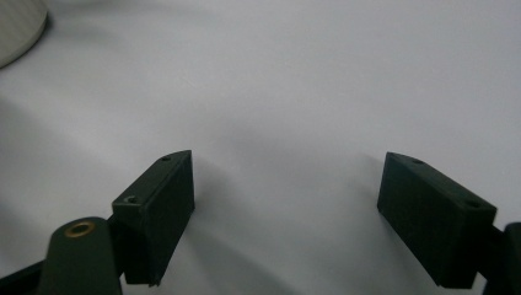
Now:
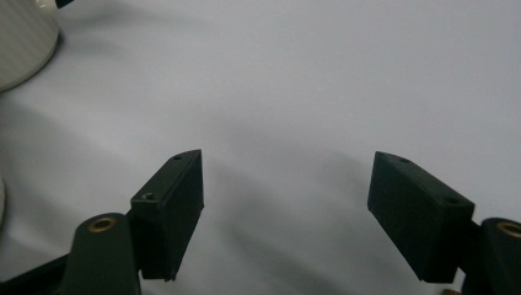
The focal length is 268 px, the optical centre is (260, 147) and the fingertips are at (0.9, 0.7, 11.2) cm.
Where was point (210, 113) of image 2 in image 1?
[213, 114]
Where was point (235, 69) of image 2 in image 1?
[244, 67]
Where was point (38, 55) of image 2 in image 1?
[19, 40]
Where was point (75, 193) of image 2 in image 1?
[46, 203]
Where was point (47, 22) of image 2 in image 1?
[33, 3]
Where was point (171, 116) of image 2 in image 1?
[168, 115]
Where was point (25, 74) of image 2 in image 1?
[2, 60]
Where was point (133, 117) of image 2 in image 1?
[123, 115]
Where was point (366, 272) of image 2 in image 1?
out of view
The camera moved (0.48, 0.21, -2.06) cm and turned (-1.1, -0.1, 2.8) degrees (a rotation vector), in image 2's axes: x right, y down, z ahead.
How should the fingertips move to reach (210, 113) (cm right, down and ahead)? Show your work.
Match in image 1: (213, 114)
Lens distortion: small
Corrected for the turn = (213, 114) rotated by (1.1, 0.1, -2.8) degrees = (212, 111)
Shift in x = 212 - 210 = 2 px, too small to triangulate
Estimated depth: about 14.5 cm
Right of the camera = (x - centre x) * depth / focal length = (210 - 260) * 14.5 / 268 = -2.7 cm
Down from the camera = (y - centre y) * depth / focal length = (113 - 147) * 14.5 / 268 = -1.8 cm
From the fingertips = (right, down, depth) - fingertips = (-2.7, -1.8, 14.5) - (0.9, 0.7, 11.2) = (-3.6, -2.5, 3.3) cm
Between the fingers? no
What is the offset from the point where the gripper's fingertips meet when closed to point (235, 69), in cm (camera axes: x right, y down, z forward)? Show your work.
Match in image 1: (244, 67)
Lens distortion: small
Corrected for the turn = (244, 67) rotated by (1.1, 0.1, -2.8) degrees = (240, 62)
Shift in y = 62 - 69 = -7 px, too small to triangulate
Estimated depth: about 16.0 cm
Right of the camera = (x - centre x) * depth / focal length = (235 - 260) * 16.0 / 268 = -1.5 cm
Down from the camera = (y - centre y) * depth / focal length = (69 - 147) * 16.0 / 268 = -4.7 cm
From the fingertips = (right, down, depth) - fingertips = (-1.5, -4.7, 16.0) - (0.9, 0.7, 11.2) = (-2.4, -5.4, 4.8) cm
Between the fingers? no
